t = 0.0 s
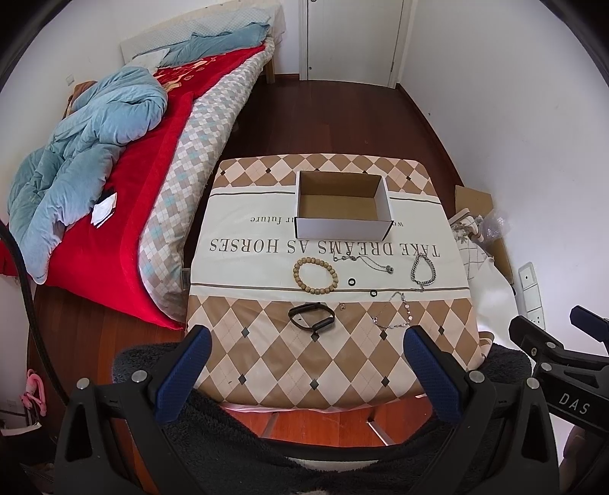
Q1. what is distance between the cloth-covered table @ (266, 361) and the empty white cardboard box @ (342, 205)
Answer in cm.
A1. 35.2 cm

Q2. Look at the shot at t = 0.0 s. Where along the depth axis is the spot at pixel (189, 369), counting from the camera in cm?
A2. 8.3 cm

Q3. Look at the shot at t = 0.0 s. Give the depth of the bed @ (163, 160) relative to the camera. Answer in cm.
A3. 52.2 cm

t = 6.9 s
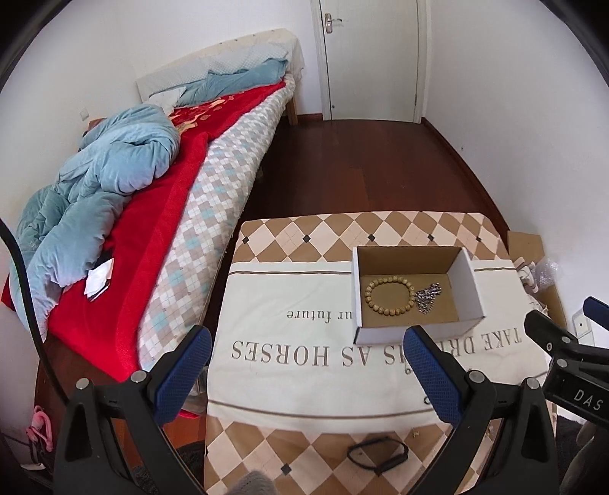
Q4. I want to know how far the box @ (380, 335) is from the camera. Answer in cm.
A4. 27.3 cm

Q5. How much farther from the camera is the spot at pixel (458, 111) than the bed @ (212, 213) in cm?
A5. 61.3 cm

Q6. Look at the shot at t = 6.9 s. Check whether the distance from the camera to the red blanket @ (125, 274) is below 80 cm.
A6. Yep

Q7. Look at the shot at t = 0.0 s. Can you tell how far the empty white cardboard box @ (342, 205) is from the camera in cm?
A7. 50.0 cm

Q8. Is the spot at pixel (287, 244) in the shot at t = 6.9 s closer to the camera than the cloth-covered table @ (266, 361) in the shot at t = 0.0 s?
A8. Nope

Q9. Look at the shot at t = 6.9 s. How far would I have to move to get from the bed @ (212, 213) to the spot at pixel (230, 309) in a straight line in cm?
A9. 25.9 cm

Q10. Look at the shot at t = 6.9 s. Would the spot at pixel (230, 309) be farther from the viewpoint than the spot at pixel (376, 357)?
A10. Yep

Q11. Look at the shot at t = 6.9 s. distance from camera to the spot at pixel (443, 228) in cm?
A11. 41.8 cm

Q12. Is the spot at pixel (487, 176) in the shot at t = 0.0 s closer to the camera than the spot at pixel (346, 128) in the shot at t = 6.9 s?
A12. Yep

